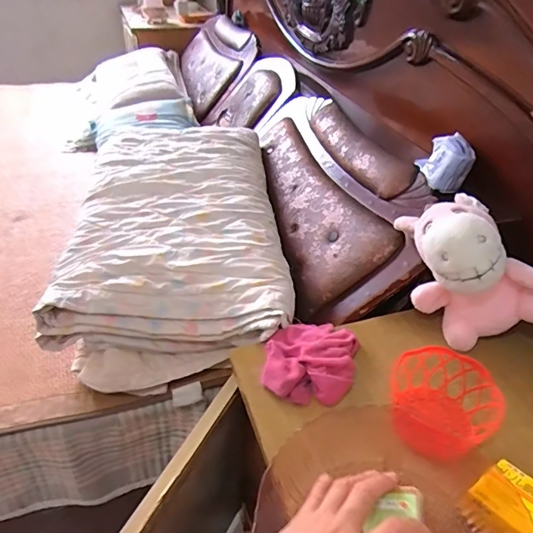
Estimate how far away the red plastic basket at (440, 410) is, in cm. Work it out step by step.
Edge pixels: (391, 402), (505, 403)
Real span ≈ 14.6 cm
Span in pixels = √((505 − 391)² + (403 − 402)²) = 114 px
Focal length ≈ 450 px
Depth = focal length × real span ÷ span in pixels = 450 × 14.6 ÷ 114 = 57.6 cm
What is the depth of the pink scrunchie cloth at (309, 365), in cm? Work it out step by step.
Edge pixels: (261, 371), (354, 371)
Real span ≈ 13.5 cm
Span in pixels = 354 − 261 = 93 px
Depth = focal length × real span ÷ span in pixels = 450 × 13.5 ÷ 93 = 65.3 cm
